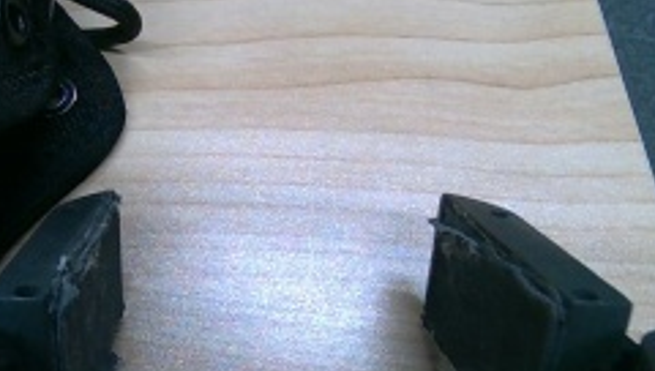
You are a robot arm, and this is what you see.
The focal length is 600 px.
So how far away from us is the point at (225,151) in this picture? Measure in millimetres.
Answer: 128 millimetres.
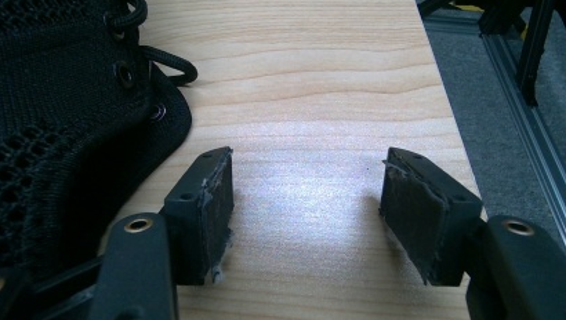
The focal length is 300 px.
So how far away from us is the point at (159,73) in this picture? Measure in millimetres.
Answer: 131 millimetres.
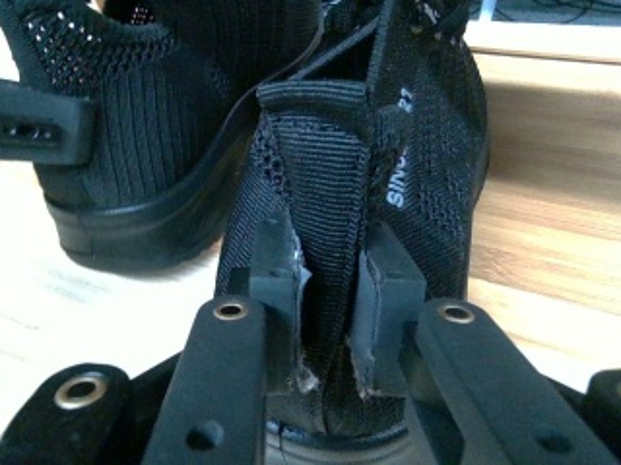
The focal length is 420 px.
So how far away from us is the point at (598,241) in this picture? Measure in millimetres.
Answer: 197 millimetres.
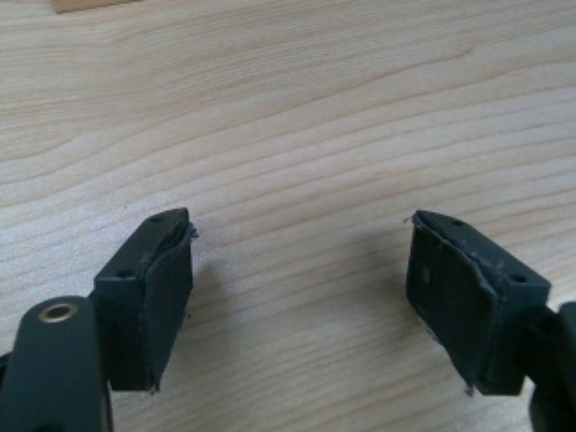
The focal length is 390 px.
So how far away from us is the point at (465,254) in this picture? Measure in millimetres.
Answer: 76 millimetres.
